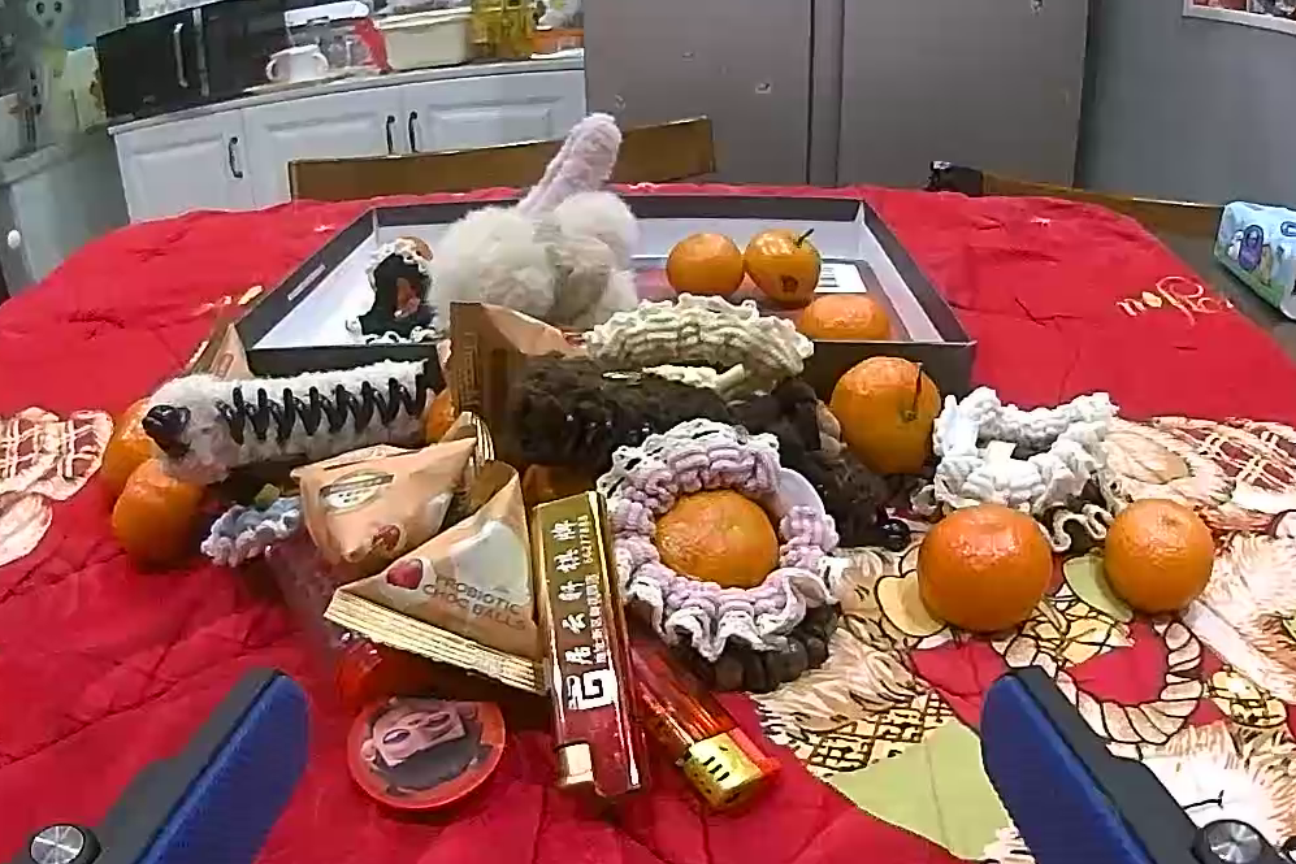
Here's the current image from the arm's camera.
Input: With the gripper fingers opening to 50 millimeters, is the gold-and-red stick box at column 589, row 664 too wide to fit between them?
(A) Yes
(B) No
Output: B
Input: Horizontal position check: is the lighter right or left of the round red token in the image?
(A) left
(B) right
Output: B
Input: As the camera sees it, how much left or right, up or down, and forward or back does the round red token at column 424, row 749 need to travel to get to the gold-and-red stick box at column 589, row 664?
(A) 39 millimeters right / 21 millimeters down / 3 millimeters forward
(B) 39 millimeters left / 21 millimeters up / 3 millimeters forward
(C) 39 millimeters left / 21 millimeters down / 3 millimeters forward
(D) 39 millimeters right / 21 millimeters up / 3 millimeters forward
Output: D
